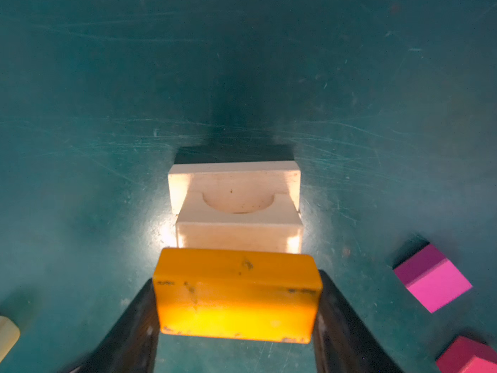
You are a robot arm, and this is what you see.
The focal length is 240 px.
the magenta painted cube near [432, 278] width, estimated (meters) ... 0.029
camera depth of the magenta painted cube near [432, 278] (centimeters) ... 15.0
